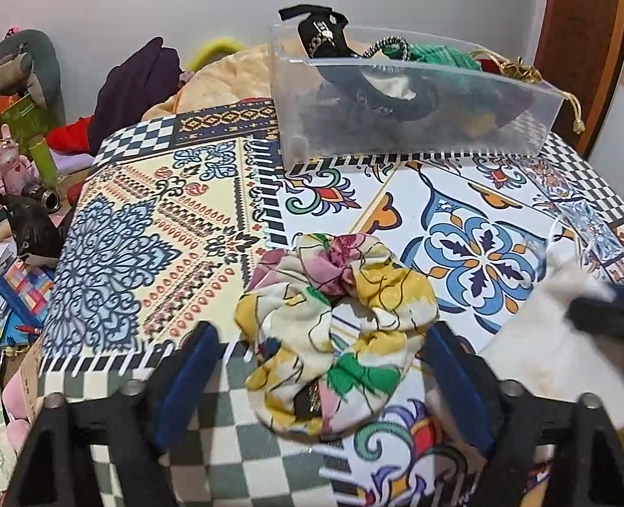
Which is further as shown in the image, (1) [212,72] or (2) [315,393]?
(1) [212,72]

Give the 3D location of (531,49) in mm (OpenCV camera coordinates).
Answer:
(1630, -1515, 1464)

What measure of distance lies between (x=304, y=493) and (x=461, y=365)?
70 millimetres

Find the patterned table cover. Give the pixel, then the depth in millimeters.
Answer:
(162,231), 168 millimeters

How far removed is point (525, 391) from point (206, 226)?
16.9 cm

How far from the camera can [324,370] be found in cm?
10.2

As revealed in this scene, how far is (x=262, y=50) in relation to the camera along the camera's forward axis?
27.85 inches

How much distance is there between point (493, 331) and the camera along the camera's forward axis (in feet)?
0.410

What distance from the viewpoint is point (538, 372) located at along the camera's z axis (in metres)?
0.096

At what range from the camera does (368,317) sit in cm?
12.6

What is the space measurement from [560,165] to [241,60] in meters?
0.772

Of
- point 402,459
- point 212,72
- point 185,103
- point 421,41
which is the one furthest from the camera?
point 212,72

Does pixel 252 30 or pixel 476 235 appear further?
pixel 252 30

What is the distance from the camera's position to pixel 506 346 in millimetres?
111

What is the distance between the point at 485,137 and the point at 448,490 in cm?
24.4

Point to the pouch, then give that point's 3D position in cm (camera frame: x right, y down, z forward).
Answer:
[553, 321], at (11.1, 3.3, 10.8)

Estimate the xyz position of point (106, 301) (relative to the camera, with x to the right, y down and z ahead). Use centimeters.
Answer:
(-11.0, 2.6, 13.6)

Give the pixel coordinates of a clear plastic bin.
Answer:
[413,106]

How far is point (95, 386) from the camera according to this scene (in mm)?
106

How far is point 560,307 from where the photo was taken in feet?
0.362

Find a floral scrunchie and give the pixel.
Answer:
[338,326]
